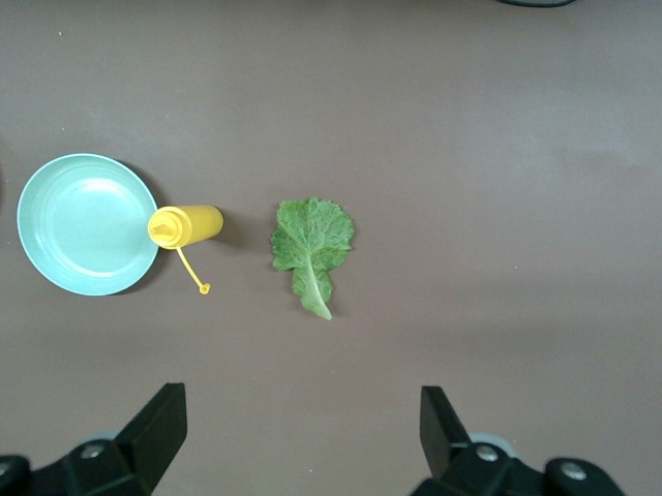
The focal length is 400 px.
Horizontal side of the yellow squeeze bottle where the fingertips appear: right
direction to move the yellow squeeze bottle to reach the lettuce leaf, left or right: right
